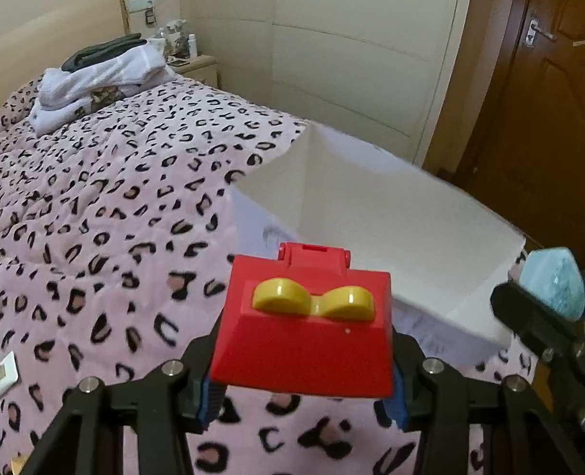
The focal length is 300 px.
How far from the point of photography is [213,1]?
1.228 m

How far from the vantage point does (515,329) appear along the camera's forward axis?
9.1cm

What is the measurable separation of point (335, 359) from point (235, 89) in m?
1.743

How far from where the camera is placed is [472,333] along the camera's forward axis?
0.132 meters

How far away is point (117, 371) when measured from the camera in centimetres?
24.9

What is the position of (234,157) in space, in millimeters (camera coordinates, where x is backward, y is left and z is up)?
(-483, 99, 136)

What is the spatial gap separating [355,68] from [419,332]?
1085 mm

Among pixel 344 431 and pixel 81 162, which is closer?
pixel 344 431

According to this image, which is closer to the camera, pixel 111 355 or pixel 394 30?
pixel 111 355

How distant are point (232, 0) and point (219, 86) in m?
0.572

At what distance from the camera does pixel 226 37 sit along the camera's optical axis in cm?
133.4

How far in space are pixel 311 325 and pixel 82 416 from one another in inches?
2.67

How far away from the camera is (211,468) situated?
0.660 ft

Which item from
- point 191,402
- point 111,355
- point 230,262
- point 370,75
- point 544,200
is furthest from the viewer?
point 544,200

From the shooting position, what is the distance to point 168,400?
0.064 m

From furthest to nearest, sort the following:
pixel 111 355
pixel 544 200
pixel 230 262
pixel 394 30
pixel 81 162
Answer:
pixel 544 200, pixel 394 30, pixel 81 162, pixel 230 262, pixel 111 355

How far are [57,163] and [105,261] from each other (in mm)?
407

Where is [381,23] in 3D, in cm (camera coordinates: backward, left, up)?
(-78.5, -29.7, 73.2)

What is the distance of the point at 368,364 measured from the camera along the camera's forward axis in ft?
0.230

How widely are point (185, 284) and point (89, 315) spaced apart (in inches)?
5.13

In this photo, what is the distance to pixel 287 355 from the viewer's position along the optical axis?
70mm

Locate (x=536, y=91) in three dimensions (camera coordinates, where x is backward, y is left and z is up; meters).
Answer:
(-0.814, -1.028, 0.617)

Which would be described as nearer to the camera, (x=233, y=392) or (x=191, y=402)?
(x=191, y=402)
